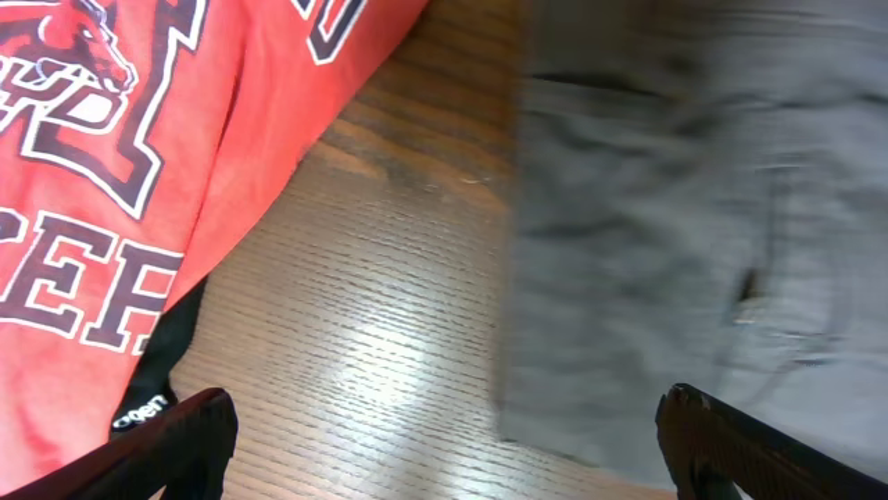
A crop window starts centred on the image; to move it farther from the shorts seen at column 694, row 209, should it slide left or right?
Options: right | left
Answer:
left
To get the shorts seen at column 694, row 209 centred in the shot as soon as possible, should the camera turn left or right?
Options: right | left
Answer:
right
